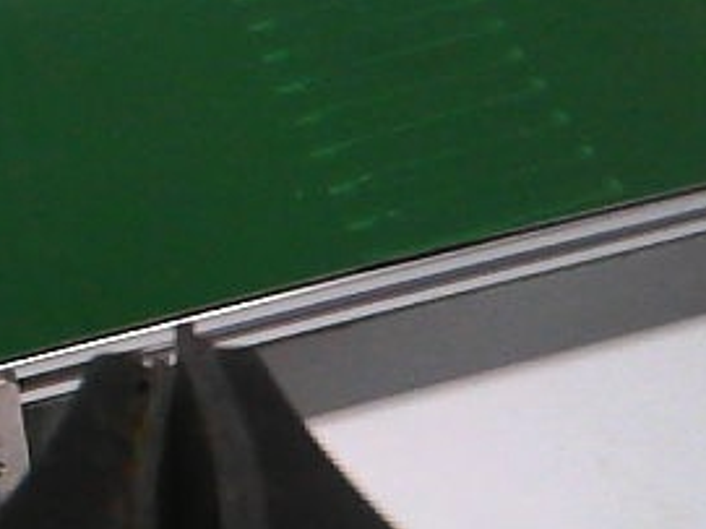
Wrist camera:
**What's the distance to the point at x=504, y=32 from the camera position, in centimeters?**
Approximately 43.1 cm

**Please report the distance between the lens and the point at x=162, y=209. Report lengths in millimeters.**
Approximately 374 mm

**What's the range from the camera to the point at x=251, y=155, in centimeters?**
Approximately 39.0 cm

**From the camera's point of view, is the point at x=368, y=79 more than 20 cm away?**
Yes

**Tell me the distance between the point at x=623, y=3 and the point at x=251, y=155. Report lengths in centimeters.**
Approximately 14.3 cm

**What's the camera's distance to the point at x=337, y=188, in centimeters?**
Approximately 38.5 cm

